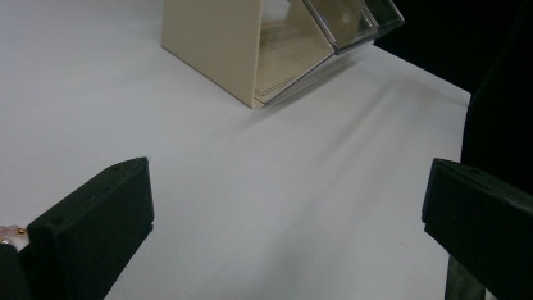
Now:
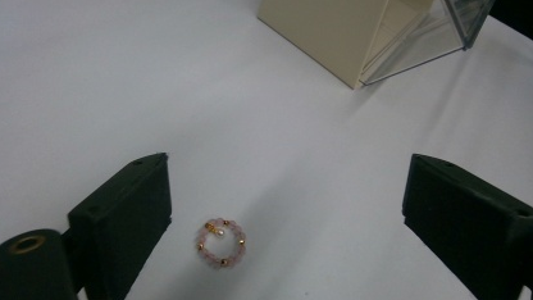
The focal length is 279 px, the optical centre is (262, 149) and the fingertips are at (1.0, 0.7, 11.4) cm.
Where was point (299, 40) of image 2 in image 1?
[198, 64]
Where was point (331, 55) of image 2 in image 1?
[226, 76]
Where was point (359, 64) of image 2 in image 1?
[251, 81]
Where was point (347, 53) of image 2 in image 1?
[239, 71]
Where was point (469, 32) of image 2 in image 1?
[342, 42]
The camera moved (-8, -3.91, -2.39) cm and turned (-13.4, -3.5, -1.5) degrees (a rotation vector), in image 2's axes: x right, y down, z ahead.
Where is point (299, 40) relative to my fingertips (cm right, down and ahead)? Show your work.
Same point in image 1: (198, 64)
Lens distortion: small
Corrected for the turn = (198, 64) rotated by (13.4, 3.5, 1.5) degrees = (213, -14)
Shift in x = 213 - 299 = -86 px
Pixels from centre = 213 - 262 = -49 px
Depth = (focal length · move right - pixels from centre · move ahead) / shift = (279 · (-8) - (-49) · (-2.39)) / (-86) = (-2232 - 117.11) / (-86) = -2349.11 / (-86) = 27.3 cm
Right of the camera = (x - centre x) · depth / focal length = (299 - 262) · 27.3 / 279 = 3.6 cm
Down from the camera = (y - centre y) · depth / focal length = (40 - 149) · 27.3 / 279 = -10.7 cm
Offset = (right, down, depth) - fingertips = (3.6, -10.7, 27.3) - (1.0, 0.7, 11.4) = (2.6, -11.4, 15.9) cm
If I closed now, would that point be between the fingertips? no
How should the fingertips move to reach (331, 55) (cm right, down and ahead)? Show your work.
Same point in image 1: (226, 76)
Lens distortion: small
Corrected for the turn = (226, 76) rotated by (13.4, 3.5, 1.5) degrees = (244, 0)
Shift in x = 244 - 331 = -87 px
Pixels from centre = 244 - 262 = -18 px
Depth = (focal length · move right - pixels from centre · move ahead) / shift = (279 · (-8) - (-18) · (-2.39)) / (-87) = (-2232 - 43.02) / (-87) = -2275.02 / (-87) = 26.1 cm
Right of the camera = (x - centre x) · depth / focal length = (331 - 262) · 26.1 / 279 = 6.5 cm
Down from the camera = (y - centre y) · depth / focal length = (55 - 149) · 26.1 / 279 = -8.8 cm
Offset = (right, down, depth) - fingertips = (6.5, -8.8, 26.1) - (1.0, 0.7, 11.4) = (5.5, -9.5, 14.7) cm
If I closed now, would that point be between the fingertips? no
